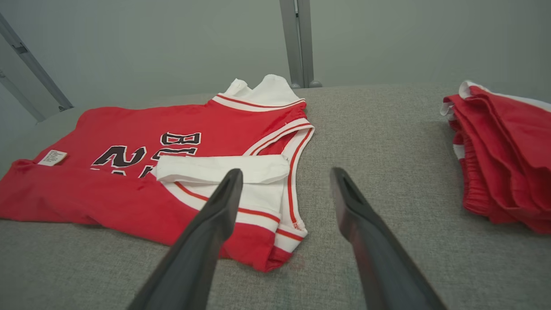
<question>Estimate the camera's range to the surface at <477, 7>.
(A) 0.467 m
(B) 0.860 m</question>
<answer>(A) 0.467 m</answer>
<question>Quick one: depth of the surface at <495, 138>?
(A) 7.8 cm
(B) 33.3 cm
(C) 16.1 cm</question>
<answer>(C) 16.1 cm</answer>
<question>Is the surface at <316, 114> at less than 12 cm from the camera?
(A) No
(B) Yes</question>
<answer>(A) No</answer>
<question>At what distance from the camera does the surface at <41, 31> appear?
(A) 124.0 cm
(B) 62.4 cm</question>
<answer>(B) 62.4 cm</answer>
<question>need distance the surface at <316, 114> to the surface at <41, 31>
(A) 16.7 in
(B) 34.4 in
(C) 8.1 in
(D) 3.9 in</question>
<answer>(B) 34.4 in</answer>
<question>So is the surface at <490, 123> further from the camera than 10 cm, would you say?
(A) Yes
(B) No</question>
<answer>(A) Yes</answer>
